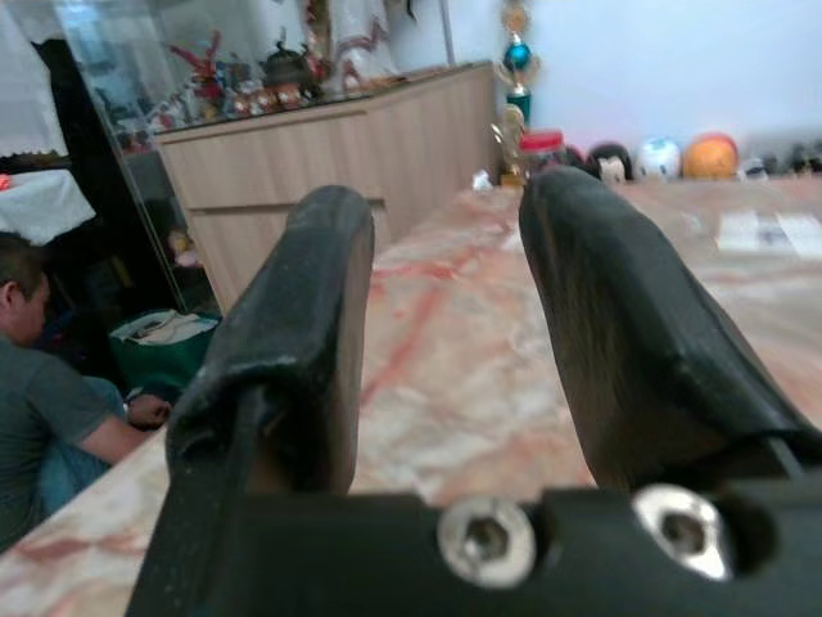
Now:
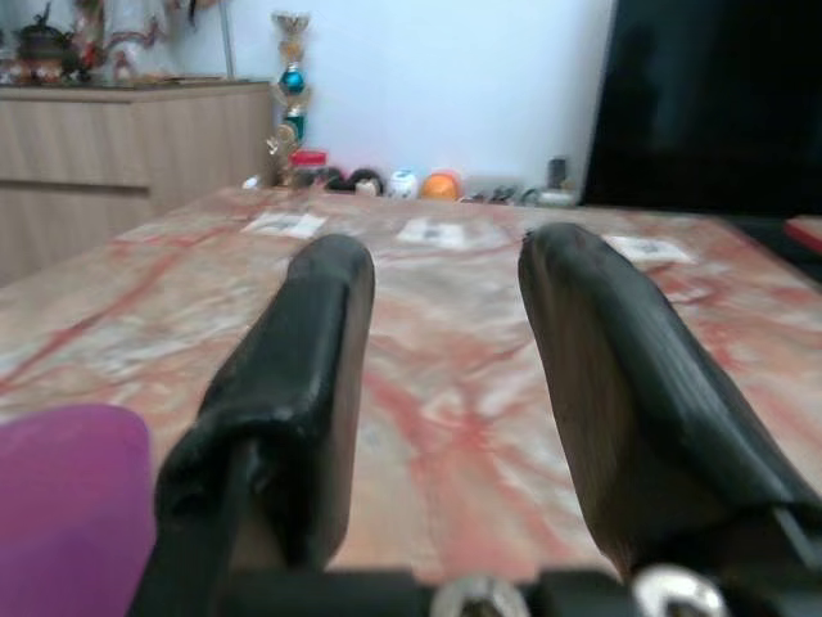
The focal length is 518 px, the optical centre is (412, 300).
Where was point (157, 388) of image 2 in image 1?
hidden
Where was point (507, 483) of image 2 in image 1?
out of view
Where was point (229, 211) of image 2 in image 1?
[474, 221]
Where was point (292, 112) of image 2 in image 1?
[518, 91]
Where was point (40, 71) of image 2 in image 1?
[283, 96]
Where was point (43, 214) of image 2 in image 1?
hidden
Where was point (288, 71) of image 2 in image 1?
[513, 45]
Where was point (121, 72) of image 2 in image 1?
[349, 82]
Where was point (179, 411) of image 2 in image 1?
hidden
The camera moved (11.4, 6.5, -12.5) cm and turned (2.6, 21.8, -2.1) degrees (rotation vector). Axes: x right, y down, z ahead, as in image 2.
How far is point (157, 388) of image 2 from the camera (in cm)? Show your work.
Match in image 1: hidden, so can't triangulate
Depth by eye ≈ 37.6 cm
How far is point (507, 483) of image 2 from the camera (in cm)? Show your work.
Match in image 1: out of view, so can't triangulate
Depth by eye ≈ 30.2 cm
